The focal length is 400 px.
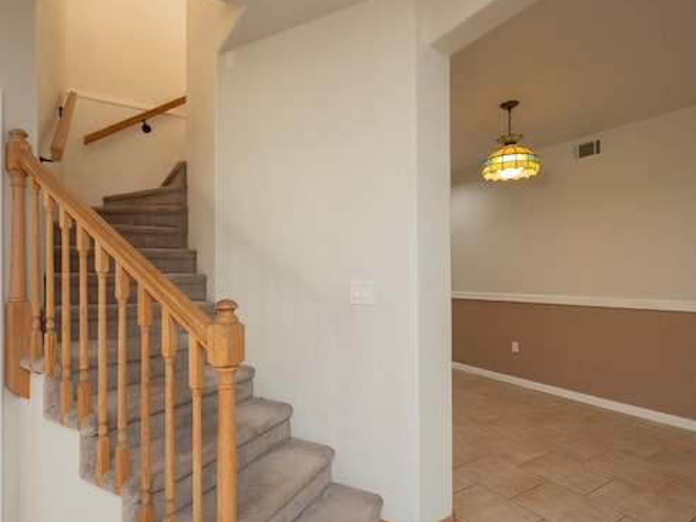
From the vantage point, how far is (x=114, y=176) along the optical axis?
3.73 metres

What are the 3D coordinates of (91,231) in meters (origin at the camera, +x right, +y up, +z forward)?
(-0.92, 0.10, 1.37)

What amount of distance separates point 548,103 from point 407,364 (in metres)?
2.63

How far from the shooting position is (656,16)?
7.48 feet

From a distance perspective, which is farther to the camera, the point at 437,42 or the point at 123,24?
the point at 123,24

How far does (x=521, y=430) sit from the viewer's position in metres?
3.28

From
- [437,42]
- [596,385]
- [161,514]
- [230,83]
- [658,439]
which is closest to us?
[161,514]

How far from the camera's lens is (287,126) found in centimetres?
224

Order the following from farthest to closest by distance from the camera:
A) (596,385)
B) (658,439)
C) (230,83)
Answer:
(596,385), (658,439), (230,83)

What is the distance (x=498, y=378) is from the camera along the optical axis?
187 inches

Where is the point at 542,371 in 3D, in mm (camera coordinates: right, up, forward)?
(2021, -1168, 4328)

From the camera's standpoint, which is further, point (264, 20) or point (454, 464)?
point (454, 464)

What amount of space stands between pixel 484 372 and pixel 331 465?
337cm

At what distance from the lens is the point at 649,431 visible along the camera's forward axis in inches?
130

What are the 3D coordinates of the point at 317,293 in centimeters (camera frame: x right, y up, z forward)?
(-17, -17, 211)

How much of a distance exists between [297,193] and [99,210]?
1.67 m

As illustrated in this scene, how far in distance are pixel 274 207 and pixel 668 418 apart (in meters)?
3.65

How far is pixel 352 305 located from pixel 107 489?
126 centimetres

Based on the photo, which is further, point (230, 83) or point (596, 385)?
point (596, 385)

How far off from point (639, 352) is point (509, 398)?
116 centimetres

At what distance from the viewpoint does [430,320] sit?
188 cm

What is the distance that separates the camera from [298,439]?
2101mm

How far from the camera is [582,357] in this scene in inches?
158
